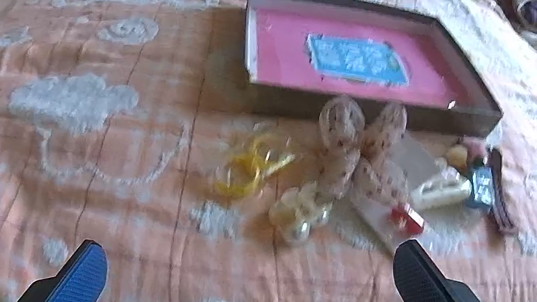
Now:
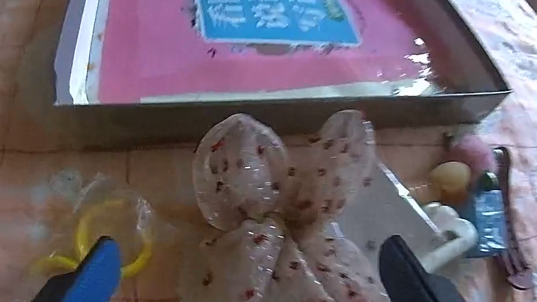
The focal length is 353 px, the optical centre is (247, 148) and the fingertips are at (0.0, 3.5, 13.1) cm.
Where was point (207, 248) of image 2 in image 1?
[323, 156]
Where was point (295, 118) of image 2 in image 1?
[369, 107]
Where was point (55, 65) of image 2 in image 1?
[246, 64]
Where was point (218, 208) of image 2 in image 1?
[329, 139]
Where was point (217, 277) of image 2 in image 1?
[327, 170]
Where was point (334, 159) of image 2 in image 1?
[386, 125]
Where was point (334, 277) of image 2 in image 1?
[384, 181]
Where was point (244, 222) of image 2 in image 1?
[342, 148]
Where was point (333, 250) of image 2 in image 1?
[385, 168]
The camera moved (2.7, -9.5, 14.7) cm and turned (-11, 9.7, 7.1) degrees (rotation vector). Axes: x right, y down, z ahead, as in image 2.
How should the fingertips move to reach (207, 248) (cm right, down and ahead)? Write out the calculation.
Match in image 1: (323, 156)
Lens distortion: small
Corrected for the turn = (323, 156) rotated by (11, -9.7, -7.1) degrees = (259, 82)
Parallax in y = 82 - 248 = -166 px
Pixels from centre = 82 - 148 = -66 px
Depth = (focal length × move down - pixels from centre × move ahead) / parallax = (353 × (-9.5) - (-66) × 14.7) / (-166) = (-3353.5 - (-970.2)) / (-166) = -2383.3 / (-166) = 14.4 cm
Right of the camera ≈ -1.6 cm
Down from the camera ≈ 4.2 cm
From the fingertips = (right, down, depth) - fingertips = (-1.6, 4.2, 14.4) - (0.0, 3.5, 13.1) = (-1.6, 0.7, 1.3) cm
Between the fingers? maybe
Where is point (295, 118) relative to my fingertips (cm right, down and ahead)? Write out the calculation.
Match in image 1: (369, 107)
Lens distortion: small
Corrected for the turn = (369, 107) rotated by (11, -9.7, -7.1) degrees = (299, 28)
Parallax in y = 28 - 118 = -90 px
Pixels from centre = 28 - 148 = -120 px
Depth = (focal length × move down - pixels from centre × move ahead) / parallax = (353 × (-9.5) - (-120) × 14.7) / (-90) = (-3353.5 - (-1764)) / (-90) = -1589.5 / (-90) = 17.7 cm
Right of the camera = (x - centre x) × depth / focal length = (295 - 247) × 17.7 / 353 = 2.4 cm
Down from the camera = (y - centre y) × depth / focal length = (118 - 148) × 17.7 / 353 = -1.5 cm
From the fingertips = (right, down, depth) - fingertips = (2.4, -1.5, 17.7) - (0.0, 3.5, 13.1) = (2.4, -5.0, 4.6) cm
Between the fingers? no
